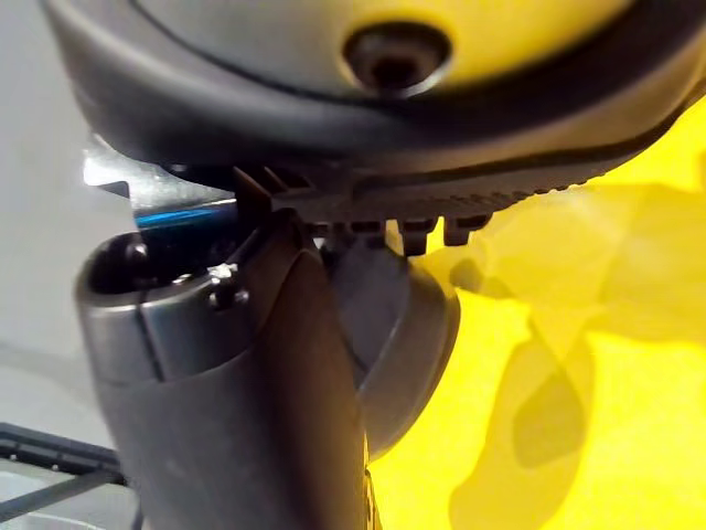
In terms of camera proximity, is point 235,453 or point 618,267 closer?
point 235,453

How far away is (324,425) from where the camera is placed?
0.069 metres

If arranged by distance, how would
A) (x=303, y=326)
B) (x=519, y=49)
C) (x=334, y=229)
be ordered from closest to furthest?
(x=519, y=49) < (x=303, y=326) < (x=334, y=229)

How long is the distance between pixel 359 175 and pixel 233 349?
0.118 feet

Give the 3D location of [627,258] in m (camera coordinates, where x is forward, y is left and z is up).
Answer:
(0.119, -0.095, 0.004)

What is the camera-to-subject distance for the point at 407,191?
0.068 meters

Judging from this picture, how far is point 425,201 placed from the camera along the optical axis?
7.4 centimetres

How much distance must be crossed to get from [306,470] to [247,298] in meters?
0.035

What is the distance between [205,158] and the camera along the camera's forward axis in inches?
2.16

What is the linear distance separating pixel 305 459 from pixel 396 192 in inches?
2.15

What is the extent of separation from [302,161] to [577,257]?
0.125 meters

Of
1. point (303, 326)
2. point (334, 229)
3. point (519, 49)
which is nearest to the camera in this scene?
point (519, 49)

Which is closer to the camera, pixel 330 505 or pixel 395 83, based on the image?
pixel 395 83

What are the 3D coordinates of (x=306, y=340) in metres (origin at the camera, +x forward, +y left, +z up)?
(0.065, 0.011, -0.014)

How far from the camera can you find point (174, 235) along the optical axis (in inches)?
2.32

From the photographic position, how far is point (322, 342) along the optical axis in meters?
0.072

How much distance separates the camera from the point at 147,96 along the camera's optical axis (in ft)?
0.152

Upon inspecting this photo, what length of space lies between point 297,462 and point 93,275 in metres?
0.047

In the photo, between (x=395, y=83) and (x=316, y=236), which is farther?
(x=316, y=236)

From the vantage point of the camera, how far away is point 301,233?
0.072m

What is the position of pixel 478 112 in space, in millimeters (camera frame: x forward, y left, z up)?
(48, -17, 23)

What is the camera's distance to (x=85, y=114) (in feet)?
0.184

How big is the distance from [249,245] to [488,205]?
53mm
